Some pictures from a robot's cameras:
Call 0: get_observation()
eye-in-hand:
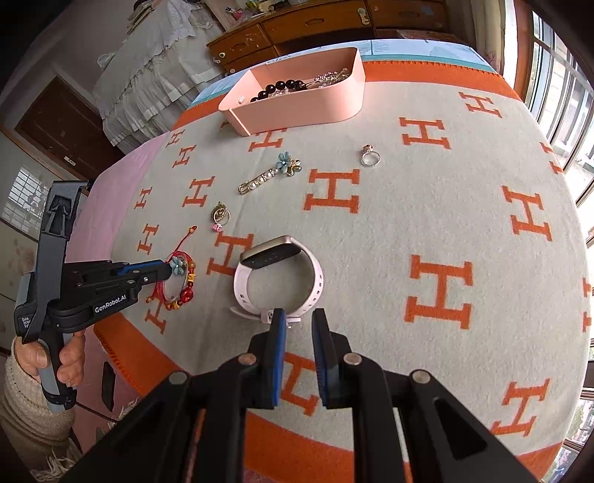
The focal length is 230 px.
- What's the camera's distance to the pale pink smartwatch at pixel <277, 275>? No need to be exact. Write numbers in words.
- seventeen centimetres
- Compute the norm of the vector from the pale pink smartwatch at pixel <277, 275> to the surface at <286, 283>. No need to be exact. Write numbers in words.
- one centimetre
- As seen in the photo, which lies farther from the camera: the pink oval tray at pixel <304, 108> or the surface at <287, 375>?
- the pink oval tray at pixel <304, 108>
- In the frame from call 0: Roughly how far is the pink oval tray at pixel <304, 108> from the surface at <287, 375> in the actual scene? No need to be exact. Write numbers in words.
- twenty-five centimetres
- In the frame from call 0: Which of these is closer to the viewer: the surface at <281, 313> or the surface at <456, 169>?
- the surface at <281, 313>
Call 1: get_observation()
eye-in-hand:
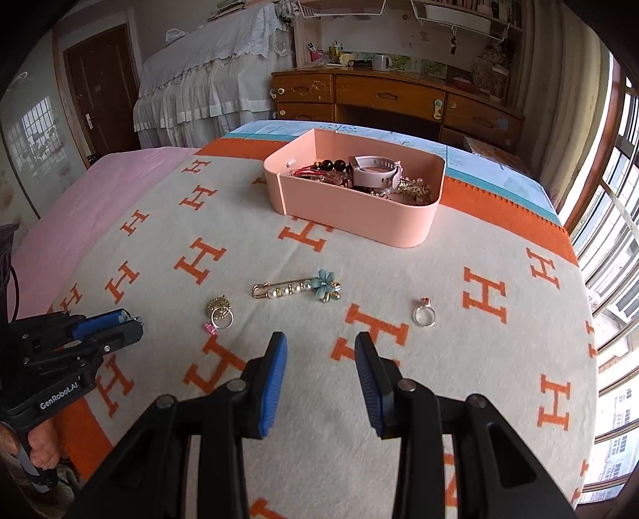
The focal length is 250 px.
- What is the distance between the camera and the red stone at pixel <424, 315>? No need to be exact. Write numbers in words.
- seventeen centimetres
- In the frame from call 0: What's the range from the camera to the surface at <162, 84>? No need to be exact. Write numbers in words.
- ninety-two centimetres
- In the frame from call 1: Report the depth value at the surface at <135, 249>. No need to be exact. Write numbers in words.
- twenty-three centimetres
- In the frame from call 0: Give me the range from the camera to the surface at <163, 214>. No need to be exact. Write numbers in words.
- twenty-eight centimetres
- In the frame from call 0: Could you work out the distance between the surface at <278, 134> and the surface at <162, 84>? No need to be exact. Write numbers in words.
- one hundred forty-two centimetres
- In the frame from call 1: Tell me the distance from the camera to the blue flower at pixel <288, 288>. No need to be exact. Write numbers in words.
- nineteen centimetres
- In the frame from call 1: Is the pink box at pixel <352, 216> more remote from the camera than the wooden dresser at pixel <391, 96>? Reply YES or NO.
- NO
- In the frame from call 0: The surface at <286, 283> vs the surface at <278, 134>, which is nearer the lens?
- the surface at <286, 283>
